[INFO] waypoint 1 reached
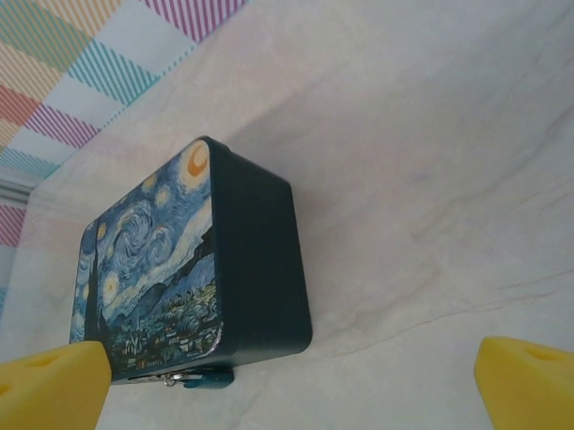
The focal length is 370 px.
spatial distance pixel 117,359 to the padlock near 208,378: 5.8 centimetres
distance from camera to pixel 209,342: 17.2 centimetres
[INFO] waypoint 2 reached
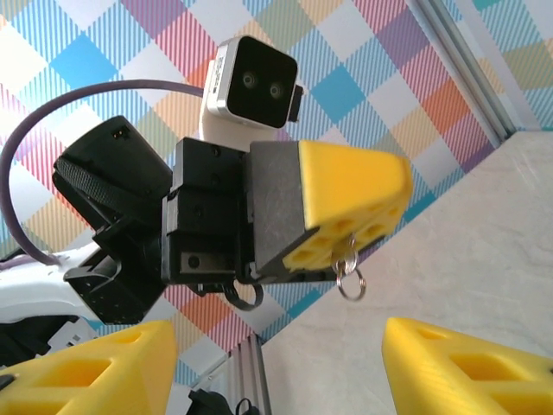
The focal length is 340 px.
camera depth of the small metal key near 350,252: 14.2 centimetres
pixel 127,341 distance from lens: 7.7 centimetres
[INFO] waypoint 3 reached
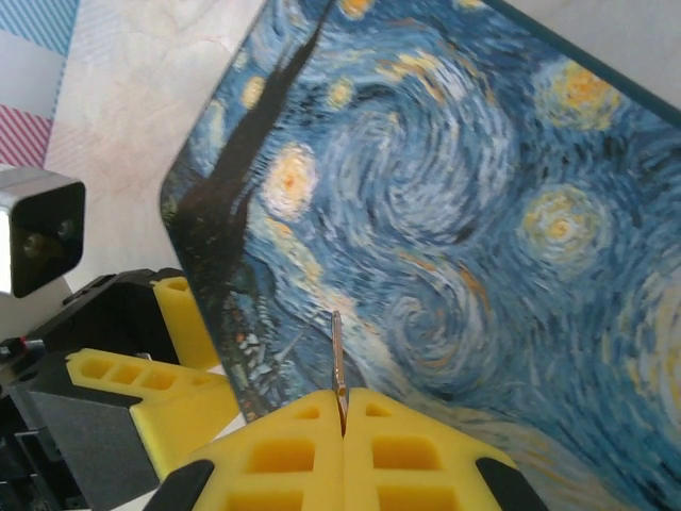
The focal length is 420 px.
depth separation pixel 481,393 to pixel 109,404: 5.3 centimetres
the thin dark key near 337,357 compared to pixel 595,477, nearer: pixel 595,477
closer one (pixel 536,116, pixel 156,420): pixel 536,116
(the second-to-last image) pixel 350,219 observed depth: 12.6 centimetres
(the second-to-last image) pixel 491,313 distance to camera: 42.9 centimetres
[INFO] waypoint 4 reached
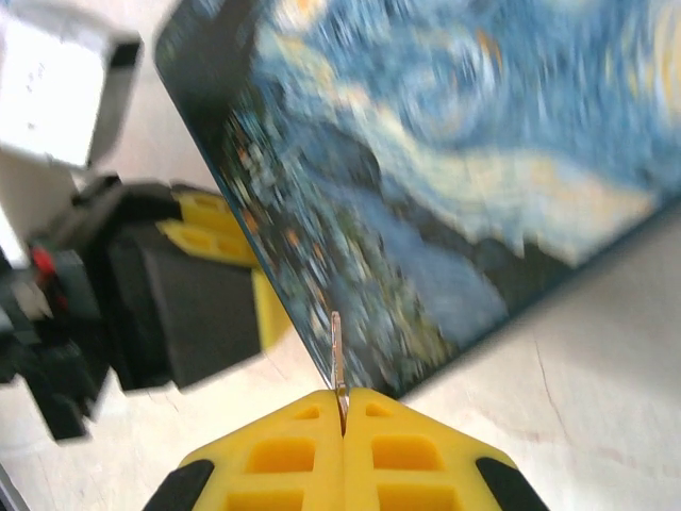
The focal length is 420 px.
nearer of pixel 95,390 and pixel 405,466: pixel 405,466
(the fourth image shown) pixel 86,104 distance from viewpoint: 11.8 centimetres
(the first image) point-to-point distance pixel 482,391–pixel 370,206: 14.1 centimetres
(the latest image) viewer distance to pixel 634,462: 13.1 centimetres
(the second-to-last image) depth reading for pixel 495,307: 8.5 centimetres
